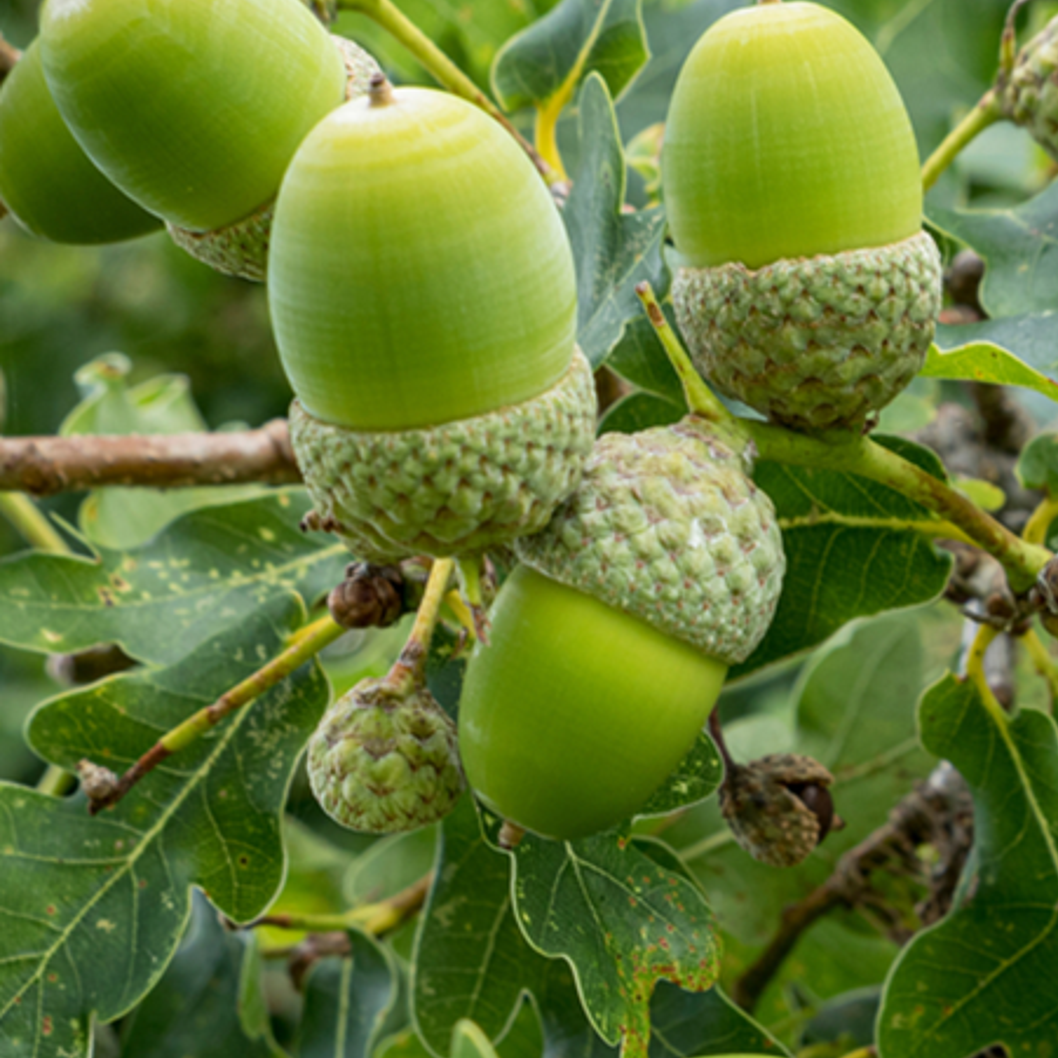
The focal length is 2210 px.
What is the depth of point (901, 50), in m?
0.201
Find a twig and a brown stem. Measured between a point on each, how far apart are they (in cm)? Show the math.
Twig: at (219, 709), depth ≈ 13.5 cm
Brown stem: at (859, 871), depth ≈ 17.3 cm
Gap across the image ≈ 4.5 cm
Depth gap = 17.3 - 13.5 = 3.8 cm
Distance = sqrt(gap across the image^2 + depth gap^2) = sqrt(4.5^2 + 3.8^2) = 5.9 cm
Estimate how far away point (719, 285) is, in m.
0.120
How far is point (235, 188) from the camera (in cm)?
11.8
